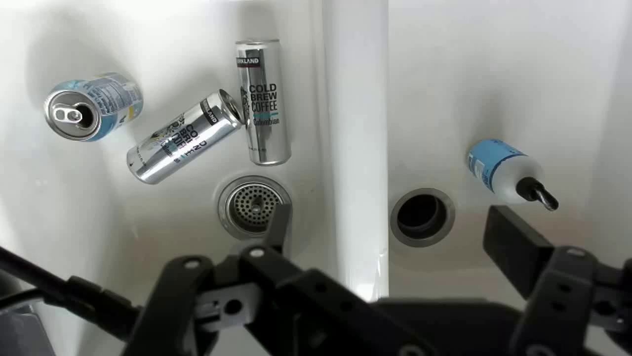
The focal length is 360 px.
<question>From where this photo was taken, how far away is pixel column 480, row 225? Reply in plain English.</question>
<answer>25.2 inches, roughly.</answer>
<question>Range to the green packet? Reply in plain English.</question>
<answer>I don't see the green packet anywhere in the frame.</answer>
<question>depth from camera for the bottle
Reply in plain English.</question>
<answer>Roughly 18.9 inches from the viewpoint.</answer>
